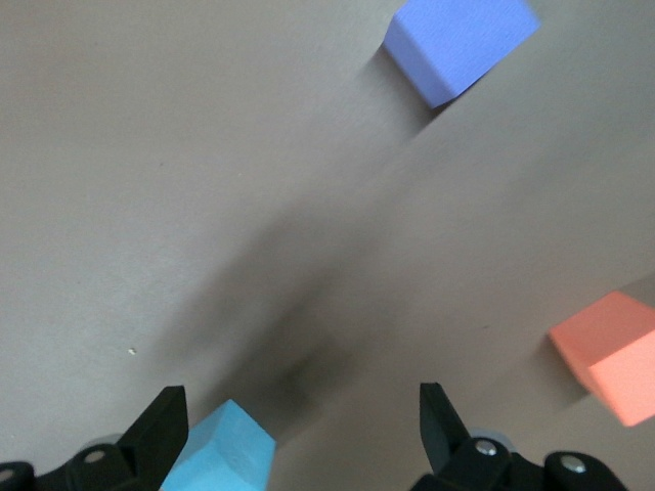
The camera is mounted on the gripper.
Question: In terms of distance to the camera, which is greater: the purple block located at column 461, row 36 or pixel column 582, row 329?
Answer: pixel column 582, row 329

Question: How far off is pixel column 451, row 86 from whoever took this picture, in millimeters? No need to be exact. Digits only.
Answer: 231

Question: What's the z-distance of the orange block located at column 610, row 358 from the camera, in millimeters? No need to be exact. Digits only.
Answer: 279

